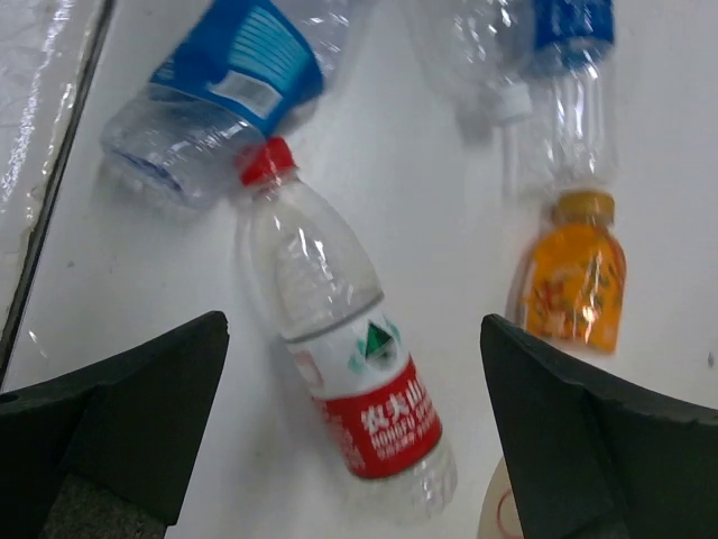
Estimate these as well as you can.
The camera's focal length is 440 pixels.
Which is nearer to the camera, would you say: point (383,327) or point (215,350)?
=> point (215,350)
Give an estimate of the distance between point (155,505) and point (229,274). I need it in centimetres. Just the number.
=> 17.1
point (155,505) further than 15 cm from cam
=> No
